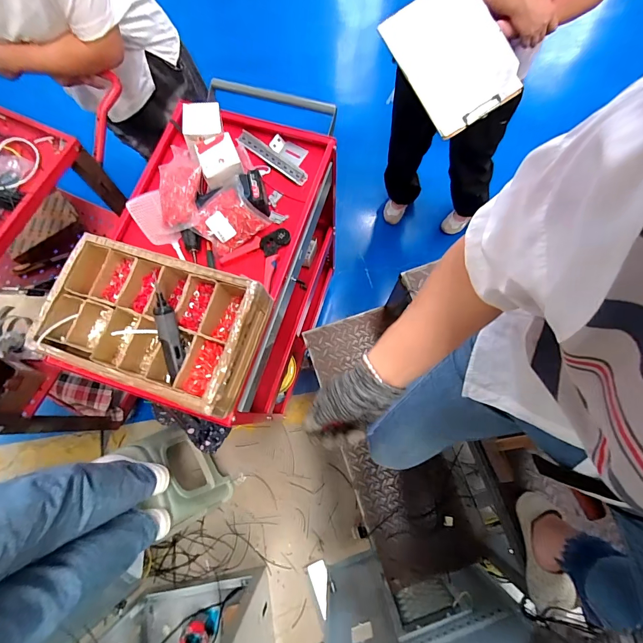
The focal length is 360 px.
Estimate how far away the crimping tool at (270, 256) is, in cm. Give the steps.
Edges: (288, 231), (261, 282)
True span parallel to the image plane: about 13.7 cm
Span in the image = sqrt((288 - 261)^2 + (282 - 231)^2) = 58 px
Depth = focal length * true span / span in the image = 360 * 13.7 / 58 = 85.0 cm
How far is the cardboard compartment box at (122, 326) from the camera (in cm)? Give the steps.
Edges: (50, 291), (254, 357)
True span parallel to the image plane: about 41.6 cm
Span in the image = sqrt((254 - 50)^2 + (357 - 291)^2) = 214 px
Depth = focal length * true span / span in the image = 360 * 41.6 / 214 = 70.0 cm
